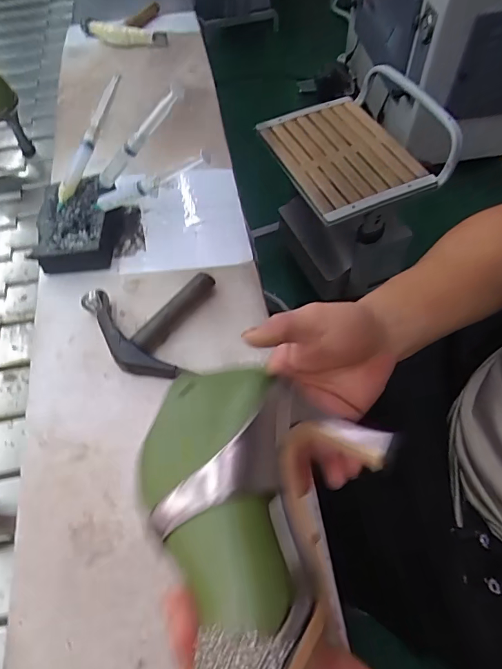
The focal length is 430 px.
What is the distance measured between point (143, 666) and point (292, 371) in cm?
24.0

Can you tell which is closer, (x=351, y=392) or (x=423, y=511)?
(x=351, y=392)

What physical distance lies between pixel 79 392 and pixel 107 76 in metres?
0.600

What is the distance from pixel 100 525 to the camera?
360mm

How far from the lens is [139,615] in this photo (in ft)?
1.068

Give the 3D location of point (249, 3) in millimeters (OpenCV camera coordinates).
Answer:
(-8, -1619, 2114)

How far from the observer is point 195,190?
57.0 centimetres

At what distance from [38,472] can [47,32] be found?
1033mm

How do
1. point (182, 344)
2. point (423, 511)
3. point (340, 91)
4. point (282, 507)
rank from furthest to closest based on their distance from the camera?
point (340, 91) → point (423, 511) → point (182, 344) → point (282, 507)

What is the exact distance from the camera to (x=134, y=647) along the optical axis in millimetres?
317

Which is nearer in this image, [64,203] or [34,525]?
[34,525]

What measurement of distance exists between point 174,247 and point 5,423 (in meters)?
0.271

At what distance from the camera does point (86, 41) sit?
31.36 inches

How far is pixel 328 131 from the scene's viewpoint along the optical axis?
42.28 inches

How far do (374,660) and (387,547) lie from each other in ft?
0.360

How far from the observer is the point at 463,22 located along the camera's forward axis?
118.6cm

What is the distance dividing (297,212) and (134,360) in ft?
3.320

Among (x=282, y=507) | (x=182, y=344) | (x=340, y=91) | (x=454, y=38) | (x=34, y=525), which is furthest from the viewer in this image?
(x=340, y=91)

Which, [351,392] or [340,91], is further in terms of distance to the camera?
[340,91]

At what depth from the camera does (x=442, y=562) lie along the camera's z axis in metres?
0.478

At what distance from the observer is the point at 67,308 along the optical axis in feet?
1.548

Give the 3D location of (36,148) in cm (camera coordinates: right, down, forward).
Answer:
(-37.6, -32.7, 75.9)

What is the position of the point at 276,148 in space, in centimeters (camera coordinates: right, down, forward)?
(6.4, -45.8, 106.3)
